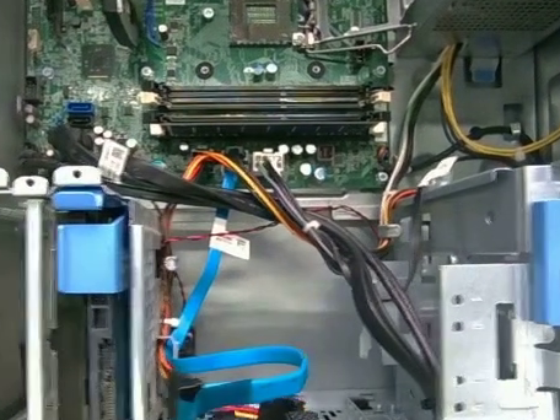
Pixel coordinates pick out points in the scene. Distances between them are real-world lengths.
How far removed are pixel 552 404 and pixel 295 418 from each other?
11.0 centimetres

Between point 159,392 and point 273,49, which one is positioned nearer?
point 159,392

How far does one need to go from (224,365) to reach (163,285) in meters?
0.06

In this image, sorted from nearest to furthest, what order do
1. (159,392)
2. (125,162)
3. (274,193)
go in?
1. (159,392)
2. (125,162)
3. (274,193)

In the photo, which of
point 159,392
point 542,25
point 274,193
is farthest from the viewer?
point 542,25

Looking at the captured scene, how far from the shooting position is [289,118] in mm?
322

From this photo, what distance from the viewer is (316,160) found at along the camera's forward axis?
334 millimetres

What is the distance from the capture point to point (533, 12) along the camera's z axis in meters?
0.30

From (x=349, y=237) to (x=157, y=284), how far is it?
4.26 inches

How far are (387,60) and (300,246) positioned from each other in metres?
0.14

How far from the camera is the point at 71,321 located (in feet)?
0.58

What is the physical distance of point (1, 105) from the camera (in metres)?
0.28

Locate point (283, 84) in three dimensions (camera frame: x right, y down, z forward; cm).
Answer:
(0.1, -8.5, 33.8)

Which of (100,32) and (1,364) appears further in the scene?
(100,32)

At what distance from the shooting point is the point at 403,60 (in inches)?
14.19

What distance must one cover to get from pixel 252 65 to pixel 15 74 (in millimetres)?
154

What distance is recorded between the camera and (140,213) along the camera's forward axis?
0.21 m

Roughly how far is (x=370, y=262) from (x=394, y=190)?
80 millimetres

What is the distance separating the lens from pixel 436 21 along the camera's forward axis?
0.31 metres

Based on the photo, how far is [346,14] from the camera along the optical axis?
346 millimetres

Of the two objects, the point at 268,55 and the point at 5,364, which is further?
the point at 268,55

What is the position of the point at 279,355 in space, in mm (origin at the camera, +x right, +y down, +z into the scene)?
(0, 63, 208)

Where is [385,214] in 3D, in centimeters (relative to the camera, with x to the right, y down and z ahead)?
(6.6, 0.3, 31.7)
